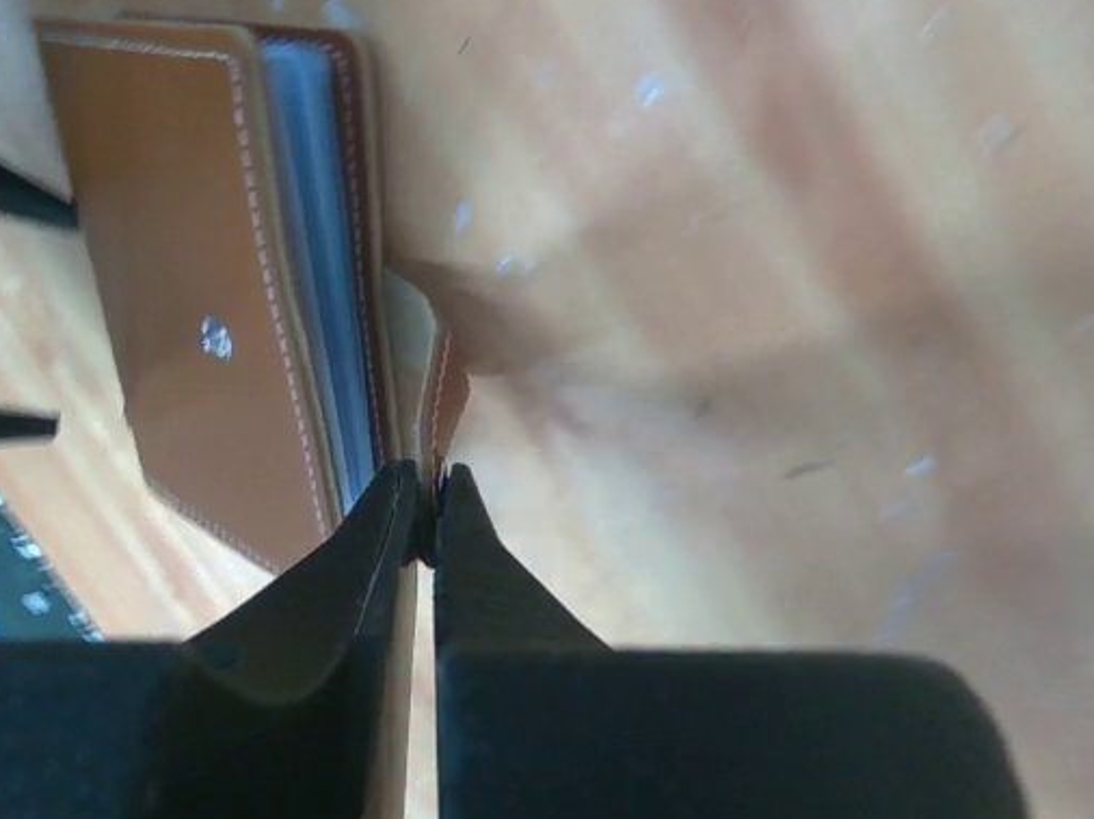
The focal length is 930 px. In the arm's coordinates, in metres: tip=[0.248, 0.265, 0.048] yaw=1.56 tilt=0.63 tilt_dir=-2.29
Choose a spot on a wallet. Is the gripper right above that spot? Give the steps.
Wallet: pixel (292, 377)
Going straight down, the gripper lands at: (511, 401)
Error right in the image ~ -0.028 m
Error up in the image ~ 0.011 m
Image right, in the arm's axes = (cos(yaw), sin(yaw)) = (cos(1.56), sin(1.56)) = (0.011, 1.000)
Image up, in the arm's axes = (-sin(yaw), cos(yaw)) = (-1.000, 0.011)
Move = error right * image right + error up * image up = -0.028 * (0.011, 1.000) + 0.011 * (-1.000, 0.011) = (-0.011, -0.028) m
Goal = tip + move = (0.248, 0.265) + (-0.011, -0.028) = (0.237, 0.237) m
Length of the move = sqrt((-0.011)**2 + (-0.028)**2) = 0.030 m
Lined up (within 0.02 m)? 0.030 >= 0.02, so no
